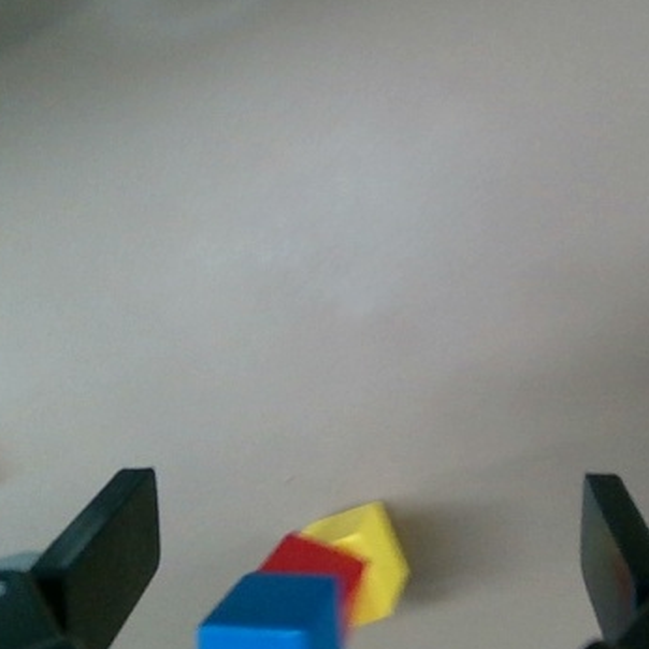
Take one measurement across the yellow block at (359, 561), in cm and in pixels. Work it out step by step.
True size ≈ 6.4 cm
Endpoints: (340, 514), (382, 618)
Size in pixels = √((382 − 340)² + (618 − 514)²) = 112 px
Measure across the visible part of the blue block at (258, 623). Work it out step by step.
True size ≈ 5.8 cm
Endpoints: (202, 623), (337, 623)
Size in pixels = 337 − 202 = 135 px
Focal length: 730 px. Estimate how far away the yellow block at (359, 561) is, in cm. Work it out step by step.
Depth = focal length × true size / size in pixels = 730 × 6.4 / 112 = 41.7 cm
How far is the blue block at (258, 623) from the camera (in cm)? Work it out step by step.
Depth = focal length × true size / size in pixels = 730 × 5.8 / 135 = 31.4 cm
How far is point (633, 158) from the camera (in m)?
0.410
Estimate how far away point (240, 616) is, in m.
0.313
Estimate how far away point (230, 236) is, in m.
0.456
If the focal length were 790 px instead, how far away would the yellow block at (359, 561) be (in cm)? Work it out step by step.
Depth = focal length × true size / size in pixels = 790 × 6.4 / 112 = 45.1 cm
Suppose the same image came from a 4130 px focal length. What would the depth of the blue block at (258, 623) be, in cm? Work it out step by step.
Depth = focal length × true size / size in pixels = 4130 × 5.8 / 135 = 177.4 cm
